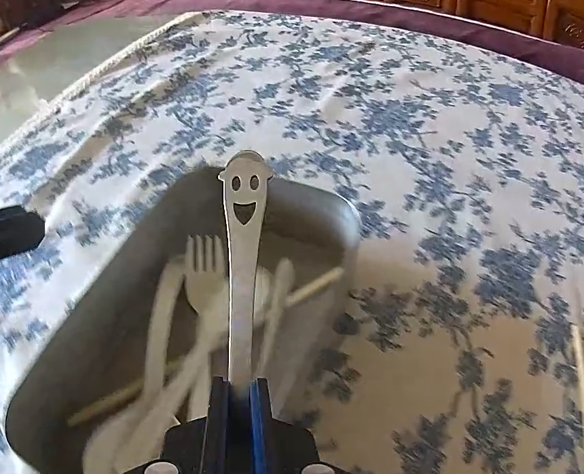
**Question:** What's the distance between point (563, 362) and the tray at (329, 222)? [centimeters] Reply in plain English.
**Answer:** About 18.2 cm apart.

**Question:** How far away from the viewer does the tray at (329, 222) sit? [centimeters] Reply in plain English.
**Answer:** The tray at (329, 222) sits about 26.0 cm away.

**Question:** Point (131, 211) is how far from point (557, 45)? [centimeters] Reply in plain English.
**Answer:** I'd say 122.9 cm.

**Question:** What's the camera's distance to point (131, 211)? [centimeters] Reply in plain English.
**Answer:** Approximately 32.4 cm.

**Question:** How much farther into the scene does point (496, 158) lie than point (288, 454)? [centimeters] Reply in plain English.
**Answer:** Point (496, 158) sits 28.1 cm further back.

